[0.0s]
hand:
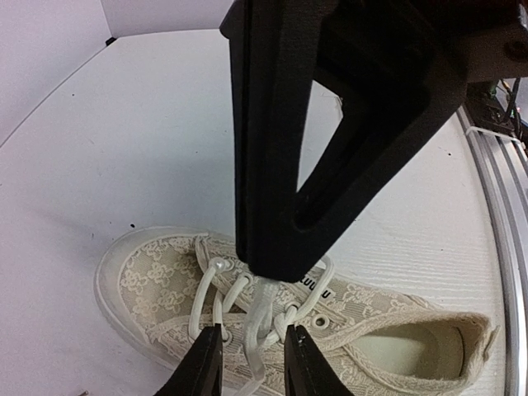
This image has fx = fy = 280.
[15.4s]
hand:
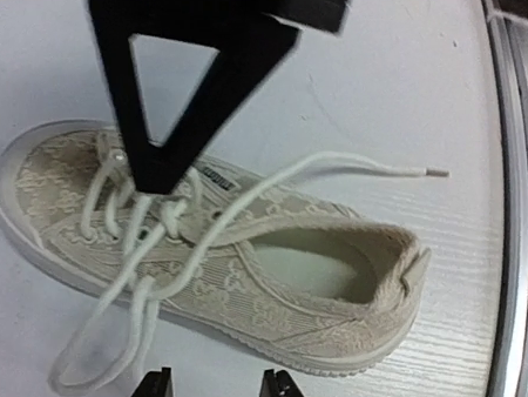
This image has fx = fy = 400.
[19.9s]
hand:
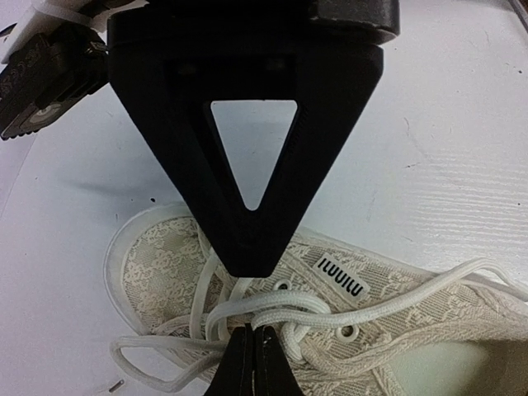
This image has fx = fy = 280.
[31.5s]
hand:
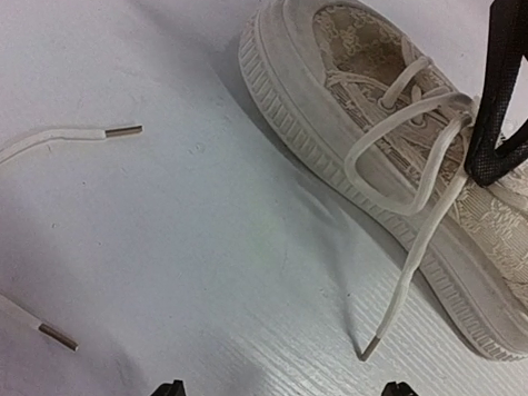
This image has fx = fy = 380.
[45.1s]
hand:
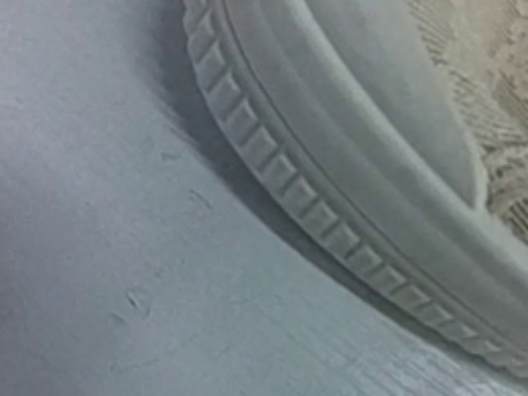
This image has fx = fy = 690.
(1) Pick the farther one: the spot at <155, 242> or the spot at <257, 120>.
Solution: spot at <155, 242>
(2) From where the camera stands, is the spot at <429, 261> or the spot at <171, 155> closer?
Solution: spot at <429, 261>
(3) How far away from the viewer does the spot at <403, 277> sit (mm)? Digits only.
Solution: 109
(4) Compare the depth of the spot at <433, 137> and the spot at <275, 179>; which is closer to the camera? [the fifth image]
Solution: spot at <433, 137>
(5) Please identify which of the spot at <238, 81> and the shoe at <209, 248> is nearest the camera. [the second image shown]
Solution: spot at <238, 81>
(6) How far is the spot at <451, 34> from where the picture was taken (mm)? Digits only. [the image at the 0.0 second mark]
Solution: 52
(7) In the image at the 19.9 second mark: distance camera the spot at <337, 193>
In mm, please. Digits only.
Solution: 172
